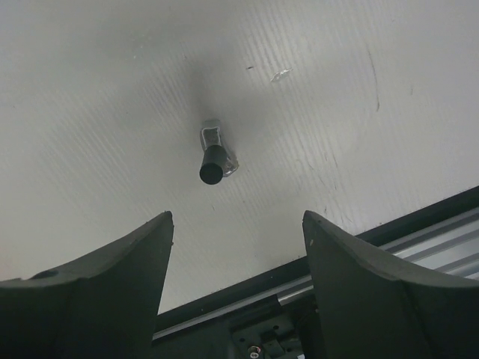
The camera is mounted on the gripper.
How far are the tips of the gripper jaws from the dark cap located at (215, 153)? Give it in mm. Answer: 58 millimetres
